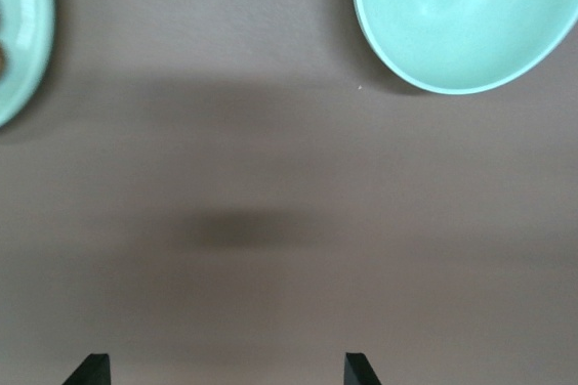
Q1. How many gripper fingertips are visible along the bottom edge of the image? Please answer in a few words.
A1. Two gripper fingertips

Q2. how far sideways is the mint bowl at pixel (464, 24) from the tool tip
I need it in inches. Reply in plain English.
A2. Best guess: 5.8 inches right.

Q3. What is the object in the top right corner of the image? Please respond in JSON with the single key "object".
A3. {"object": "bowl"}

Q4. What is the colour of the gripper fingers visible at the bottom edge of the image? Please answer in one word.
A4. Black

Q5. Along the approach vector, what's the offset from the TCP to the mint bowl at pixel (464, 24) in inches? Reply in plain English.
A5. 4.2 inches in the pointing direction.

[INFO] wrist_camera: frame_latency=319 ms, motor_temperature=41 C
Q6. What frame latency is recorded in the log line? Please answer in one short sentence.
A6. The recorded frame latency is 319 ms.

